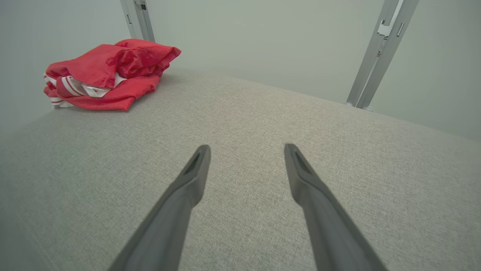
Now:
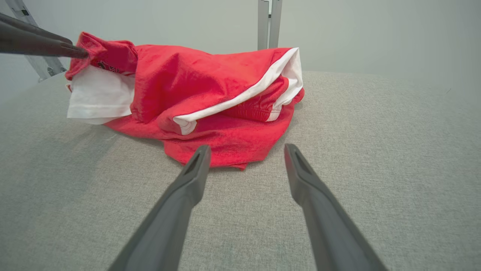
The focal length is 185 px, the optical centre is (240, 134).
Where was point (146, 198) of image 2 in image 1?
[249, 257]
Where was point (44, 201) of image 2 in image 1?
[138, 214]
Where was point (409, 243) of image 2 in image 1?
out of view
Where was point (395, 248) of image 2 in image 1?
out of view
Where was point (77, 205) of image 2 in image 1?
hidden
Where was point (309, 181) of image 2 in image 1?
on the gripper
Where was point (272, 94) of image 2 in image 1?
moved
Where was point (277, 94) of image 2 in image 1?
moved
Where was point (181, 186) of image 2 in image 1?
on the gripper
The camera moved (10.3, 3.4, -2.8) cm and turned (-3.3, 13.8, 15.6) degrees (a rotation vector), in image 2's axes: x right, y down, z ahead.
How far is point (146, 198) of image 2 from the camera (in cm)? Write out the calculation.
Same point in image 1: (249, 257)
Lens distortion: small
Corrected for the turn = (249, 257) rotated by (3.3, -13.8, -15.6) degrees = (235, 241)
Disparity in x = 235 - 146 = 89 px
Pixels from centre = 235 - 240 = -5 px
Depth = (focal length · move right - pixels from centre · move ahead) / disparity = (185 · 10.3 - (-5) · (-2.8)) / 89 = (1905.5 - 14) / 89 = 1891.5 / 89 = 21.3 cm
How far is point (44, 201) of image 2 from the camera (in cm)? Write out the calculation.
Same point in image 1: (138, 214)
Lens distortion: too large to triangulate
Estimated depth ≈ 21.3 cm
